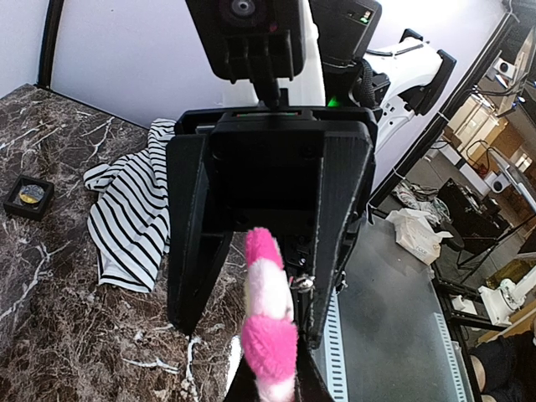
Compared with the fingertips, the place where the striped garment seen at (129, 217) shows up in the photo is higher.
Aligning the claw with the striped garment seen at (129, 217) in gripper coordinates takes 214 millimeters left and 106 millimeters down.
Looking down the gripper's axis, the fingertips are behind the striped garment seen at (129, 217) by 302 millimeters.
